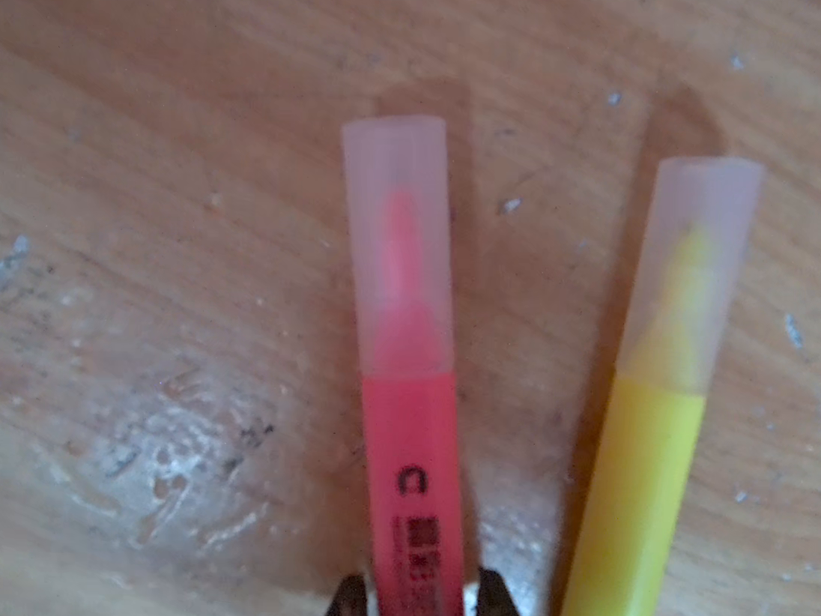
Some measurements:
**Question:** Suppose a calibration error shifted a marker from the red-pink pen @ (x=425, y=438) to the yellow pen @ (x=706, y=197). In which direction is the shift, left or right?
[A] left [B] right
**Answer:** B

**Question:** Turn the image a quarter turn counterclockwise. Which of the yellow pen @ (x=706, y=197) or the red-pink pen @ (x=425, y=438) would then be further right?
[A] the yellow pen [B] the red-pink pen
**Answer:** B

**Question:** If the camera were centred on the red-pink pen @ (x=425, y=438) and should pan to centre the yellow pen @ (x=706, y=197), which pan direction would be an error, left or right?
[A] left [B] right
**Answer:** A

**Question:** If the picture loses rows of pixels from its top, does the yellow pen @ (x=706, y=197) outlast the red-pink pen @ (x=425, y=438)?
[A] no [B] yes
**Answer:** A

